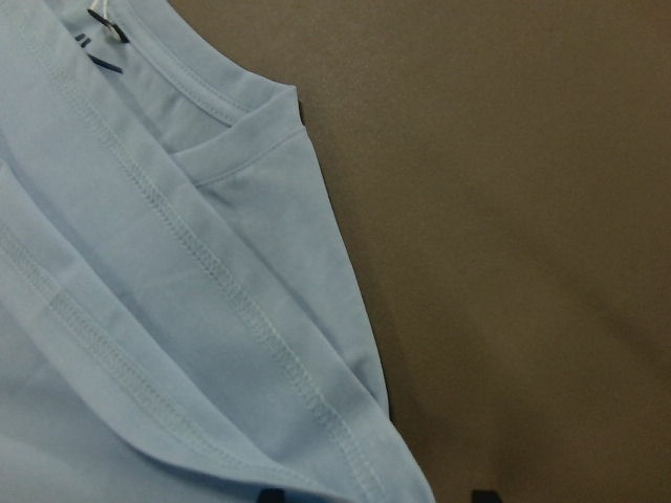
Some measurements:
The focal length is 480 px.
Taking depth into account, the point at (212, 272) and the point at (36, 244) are 8 centimetres apart.
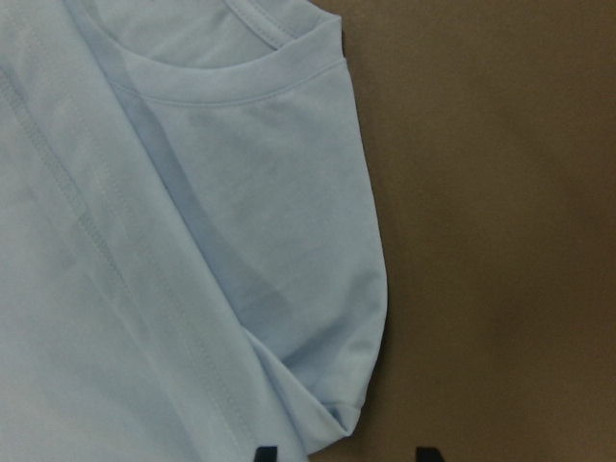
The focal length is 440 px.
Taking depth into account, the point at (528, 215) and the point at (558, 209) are 1 centimetre apart.
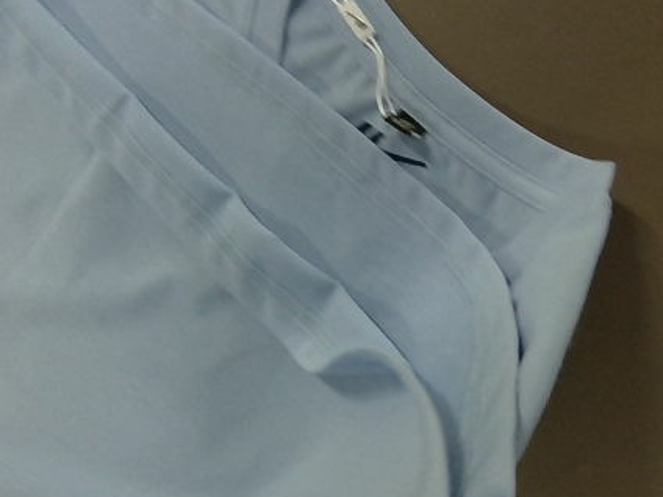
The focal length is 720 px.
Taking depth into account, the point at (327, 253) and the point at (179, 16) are 13 centimetres apart.
